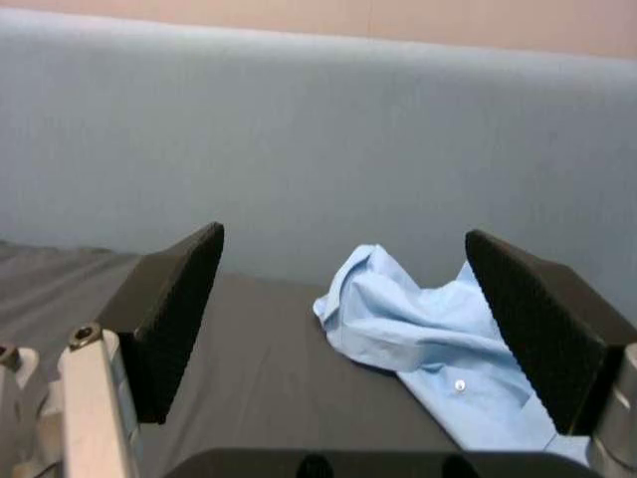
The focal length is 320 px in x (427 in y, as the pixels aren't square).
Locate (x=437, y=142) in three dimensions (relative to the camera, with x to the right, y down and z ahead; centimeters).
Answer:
(23.3, -14.0, 61.4)

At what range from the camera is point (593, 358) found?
7.5 centimetres

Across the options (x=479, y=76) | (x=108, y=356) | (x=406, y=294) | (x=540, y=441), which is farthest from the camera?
(x=479, y=76)

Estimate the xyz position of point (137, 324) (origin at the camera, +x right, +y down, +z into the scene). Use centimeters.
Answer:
(-4.5, 1.6, 8.1)

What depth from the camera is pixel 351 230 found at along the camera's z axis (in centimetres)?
67.6

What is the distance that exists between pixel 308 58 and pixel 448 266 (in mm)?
422

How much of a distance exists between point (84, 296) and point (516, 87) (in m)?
0.798

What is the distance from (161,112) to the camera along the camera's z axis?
2.088 ft

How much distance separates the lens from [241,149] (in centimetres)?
64.7

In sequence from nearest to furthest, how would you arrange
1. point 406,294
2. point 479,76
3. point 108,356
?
point 108,356
point 406,294
point 479,76

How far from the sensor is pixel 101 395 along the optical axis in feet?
0.211

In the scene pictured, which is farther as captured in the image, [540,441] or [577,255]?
[577,255]

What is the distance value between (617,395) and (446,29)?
0.735 meters

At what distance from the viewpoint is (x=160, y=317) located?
8.6 cm

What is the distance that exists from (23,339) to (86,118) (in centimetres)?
35.6

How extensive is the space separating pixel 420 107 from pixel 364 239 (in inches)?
8.68

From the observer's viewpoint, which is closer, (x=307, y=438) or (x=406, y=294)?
(x=307, y=438)

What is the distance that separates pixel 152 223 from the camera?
707 mm

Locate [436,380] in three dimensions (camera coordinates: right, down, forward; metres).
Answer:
(0.151, 0.131, 0.401)

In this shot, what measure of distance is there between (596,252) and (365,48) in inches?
21.88

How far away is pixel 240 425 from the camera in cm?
35.8

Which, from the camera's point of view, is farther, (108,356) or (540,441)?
(540,441)

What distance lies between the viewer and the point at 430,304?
18.45 inches
